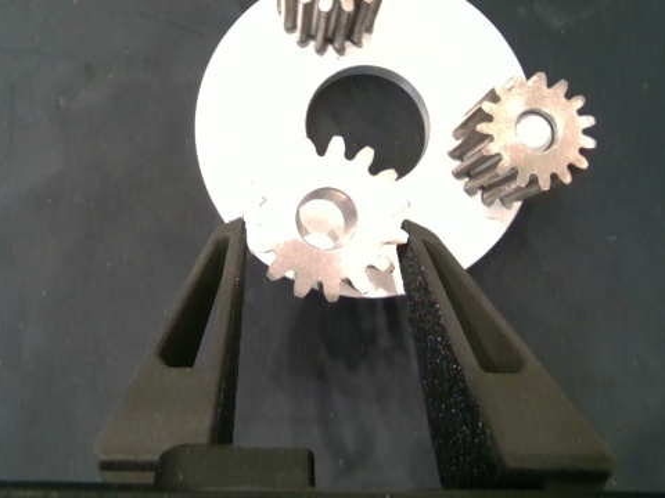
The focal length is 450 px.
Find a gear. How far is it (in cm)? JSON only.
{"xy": [520, 136], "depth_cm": 15.7}
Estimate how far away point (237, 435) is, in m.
0.178
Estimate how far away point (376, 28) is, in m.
0.184
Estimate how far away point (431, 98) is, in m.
0.183
